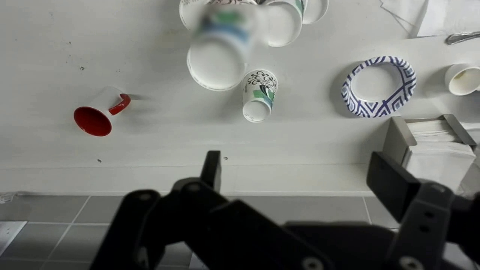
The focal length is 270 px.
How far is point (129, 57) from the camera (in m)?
0.650
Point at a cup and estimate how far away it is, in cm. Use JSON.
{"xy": [95, 116], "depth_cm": 66.8}
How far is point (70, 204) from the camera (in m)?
0.827
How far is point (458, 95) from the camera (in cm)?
59.2
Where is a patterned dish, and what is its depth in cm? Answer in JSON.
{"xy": [369, 109], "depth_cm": 65.3}
